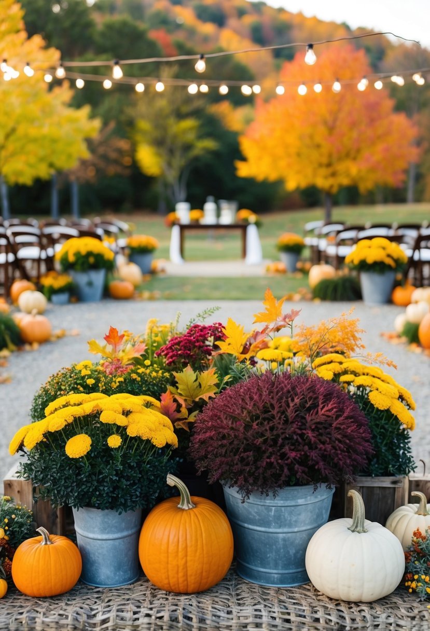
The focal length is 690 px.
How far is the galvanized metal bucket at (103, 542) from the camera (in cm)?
265.4
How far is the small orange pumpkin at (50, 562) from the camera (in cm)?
253.1
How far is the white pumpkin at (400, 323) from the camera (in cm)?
769.9
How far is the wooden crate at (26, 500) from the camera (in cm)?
285.0
